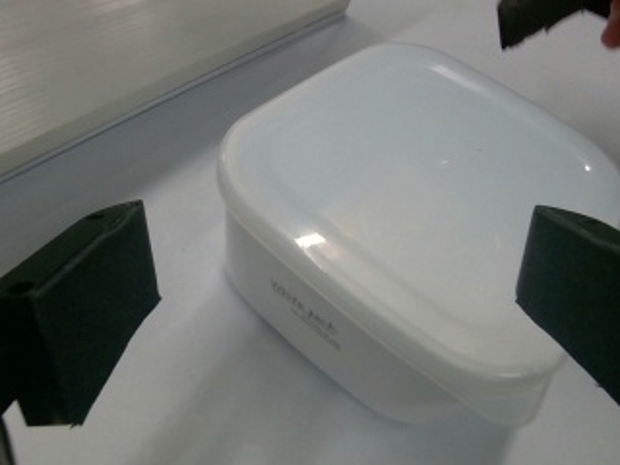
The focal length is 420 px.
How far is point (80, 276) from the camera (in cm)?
7.0
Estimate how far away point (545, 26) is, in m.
0.208
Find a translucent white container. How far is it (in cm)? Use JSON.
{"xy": [392, 167], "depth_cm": 14.0}
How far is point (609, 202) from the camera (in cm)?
14.8
